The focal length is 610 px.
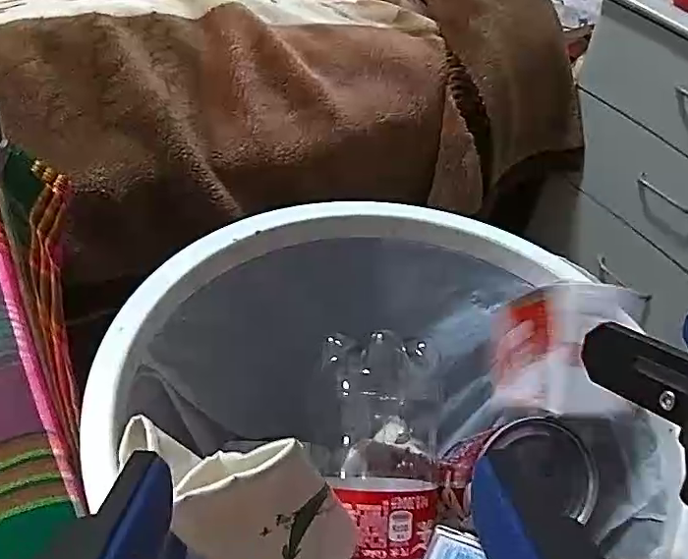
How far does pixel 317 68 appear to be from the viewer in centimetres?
62.3

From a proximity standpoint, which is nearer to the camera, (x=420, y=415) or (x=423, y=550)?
(x=423, y=550)

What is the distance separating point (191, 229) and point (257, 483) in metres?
0.426

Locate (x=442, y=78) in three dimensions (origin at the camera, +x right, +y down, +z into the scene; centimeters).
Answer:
(11.6, -23.6, 67.7)

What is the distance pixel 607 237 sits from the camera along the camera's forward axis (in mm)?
807

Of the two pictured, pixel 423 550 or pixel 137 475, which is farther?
pixel 423 550

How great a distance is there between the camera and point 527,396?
21.4 cm

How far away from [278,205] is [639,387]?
0.501 metres

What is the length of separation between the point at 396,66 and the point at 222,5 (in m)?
0.206

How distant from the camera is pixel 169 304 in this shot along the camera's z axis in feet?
0.777

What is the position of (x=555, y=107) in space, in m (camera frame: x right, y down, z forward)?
(0.280, -0.229, 0.747)

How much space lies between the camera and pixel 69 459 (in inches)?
7.34

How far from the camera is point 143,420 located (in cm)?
19.4

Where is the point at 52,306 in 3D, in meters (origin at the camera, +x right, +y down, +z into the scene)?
(-0.171, 0.014, 0.327)

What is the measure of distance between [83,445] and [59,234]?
10.01 inches

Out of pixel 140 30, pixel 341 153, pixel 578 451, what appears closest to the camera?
pixel 578 451

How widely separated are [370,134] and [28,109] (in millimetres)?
351

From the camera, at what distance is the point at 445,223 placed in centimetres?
29.6

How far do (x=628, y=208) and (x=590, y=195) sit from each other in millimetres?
64

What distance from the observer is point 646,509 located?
0.698 ft

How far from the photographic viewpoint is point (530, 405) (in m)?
0.214

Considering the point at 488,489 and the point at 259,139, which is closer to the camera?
the point at 488,489

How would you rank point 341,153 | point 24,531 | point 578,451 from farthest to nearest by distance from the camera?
1. point 341,153
2. point 578,451
3. point 24,531
